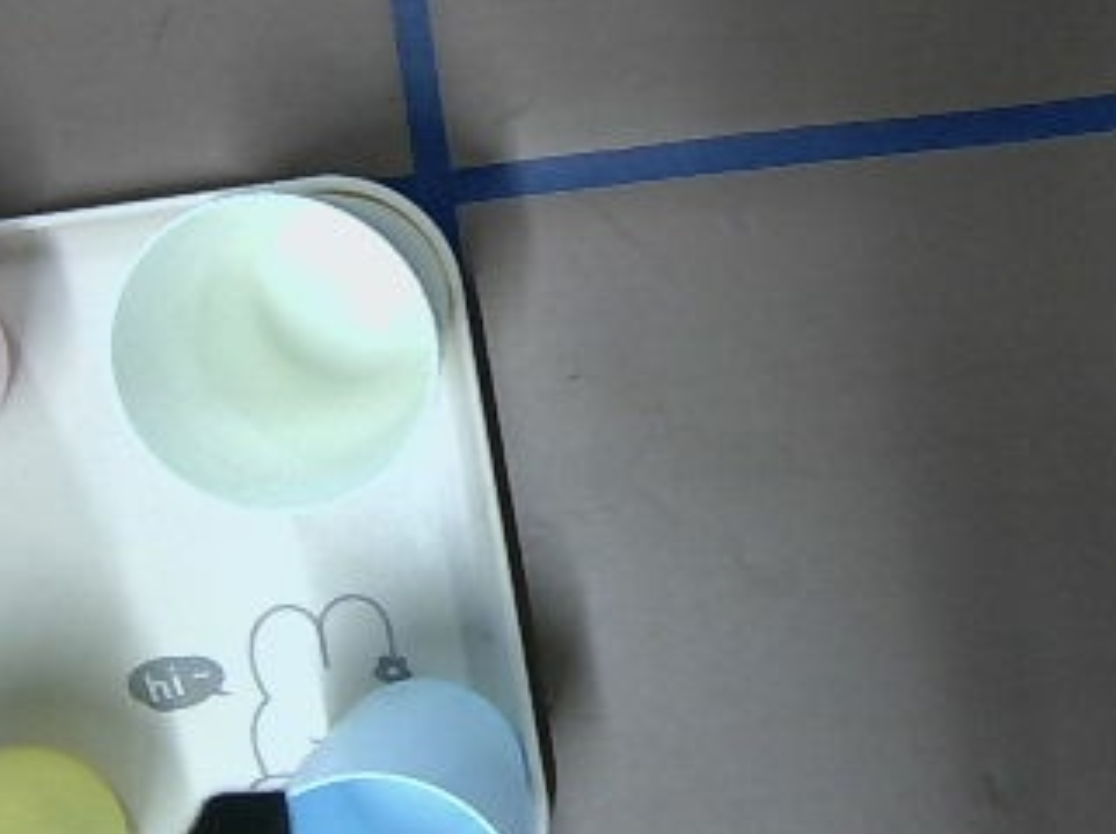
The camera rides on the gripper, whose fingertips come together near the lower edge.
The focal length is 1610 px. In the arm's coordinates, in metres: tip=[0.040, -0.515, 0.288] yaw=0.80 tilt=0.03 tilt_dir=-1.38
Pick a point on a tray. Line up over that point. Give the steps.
Tray: at (60, 599)
Spot straight below the gripper: (740, 309)
Error right in the picture ≈ -0.196 m
Error up in the picture ≈ -0.083 m
Picture right, in the arm's axes = (cos(yaw), sin(yaw)) = (cos(0.80), sin(0.80)) = (0.697, 0.717)
Picture up, in the arm's axes = (-sin(yaw), cos(yaw)) = (-0.717, 0.697)
Move = error right × picture right + error up × picture up = -0.196 × (0.697, 0.717) + (-0.083) × (-0.717, 0.697) = (-0.077, -0.198) m
New position = tip + move = (0.040, -0.515) + (-0.077, -0.198) = (-0.037, -0.713) m
Distance to move = √((-0.077)² + (-0.198)²) = 0.212 m
Lined up before moving (within 0.02 m)? 0.212 ≥ 0.02, so no
